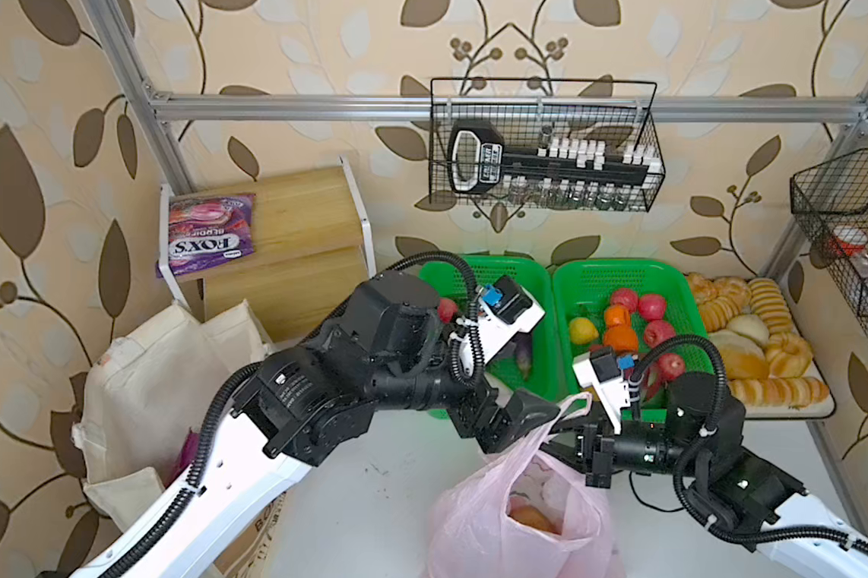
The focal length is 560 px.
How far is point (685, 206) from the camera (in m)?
1.103
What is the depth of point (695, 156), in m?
1.016
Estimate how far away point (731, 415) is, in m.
0.537
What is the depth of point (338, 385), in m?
0.424
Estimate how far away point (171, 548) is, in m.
0.387
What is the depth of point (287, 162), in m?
1.026
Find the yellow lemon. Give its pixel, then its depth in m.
(582, 331), 1.090 m
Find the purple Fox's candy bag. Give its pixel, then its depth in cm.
(204, 230), 81.4 cm
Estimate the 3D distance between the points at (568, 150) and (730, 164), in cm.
39.2
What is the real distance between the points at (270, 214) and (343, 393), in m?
0.557
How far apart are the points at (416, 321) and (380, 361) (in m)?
0.042
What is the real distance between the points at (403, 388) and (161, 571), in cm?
21.8
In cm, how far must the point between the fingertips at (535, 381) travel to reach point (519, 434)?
7.4
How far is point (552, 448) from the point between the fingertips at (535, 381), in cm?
11.2
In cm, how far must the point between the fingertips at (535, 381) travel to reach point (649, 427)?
14.8
